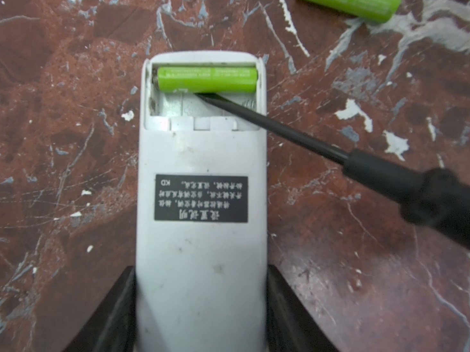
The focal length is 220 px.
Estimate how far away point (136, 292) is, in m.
0.085
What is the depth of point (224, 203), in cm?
8.4
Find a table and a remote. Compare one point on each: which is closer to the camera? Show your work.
Table: pixel (31, 134), depth ≈ 11.6 cm
Remote: pixel (201, 250), depth ≈ 8.3 cm
Depths: 8.3 < 11.6
Closer to the camera: remote
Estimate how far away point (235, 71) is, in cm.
8.9
